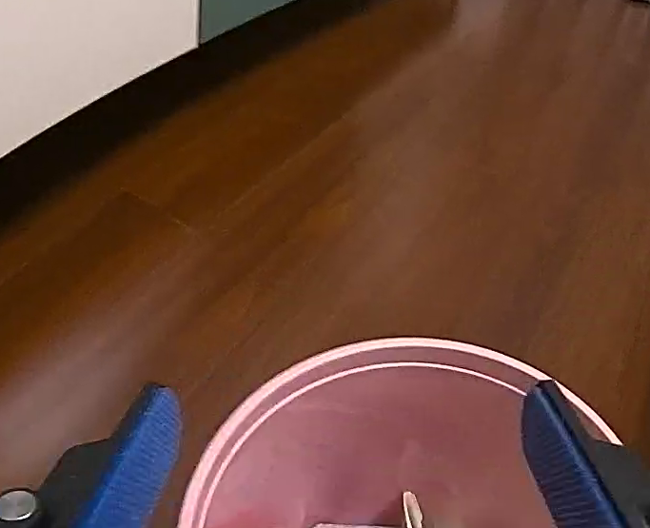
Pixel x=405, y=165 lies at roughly 35.6 inches from the camera.
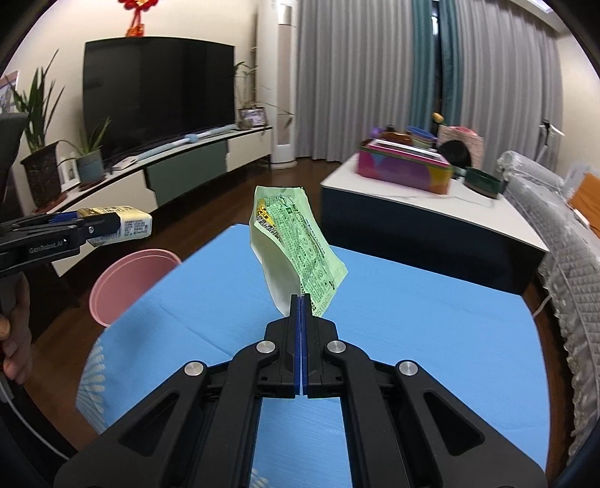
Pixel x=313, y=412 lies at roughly 8.1 inches from the camera.
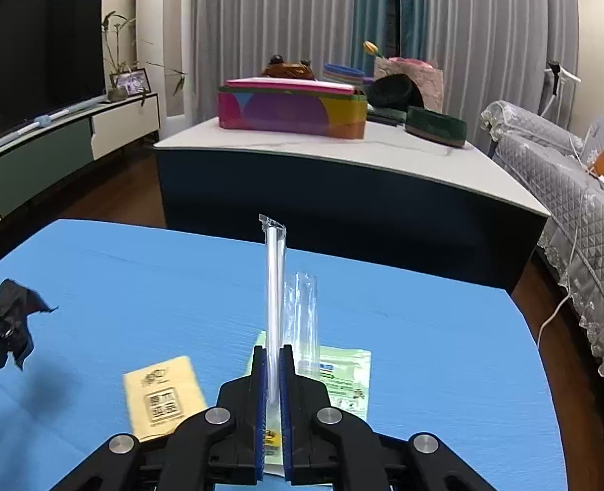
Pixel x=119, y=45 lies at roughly 53.9 inches from the camera.
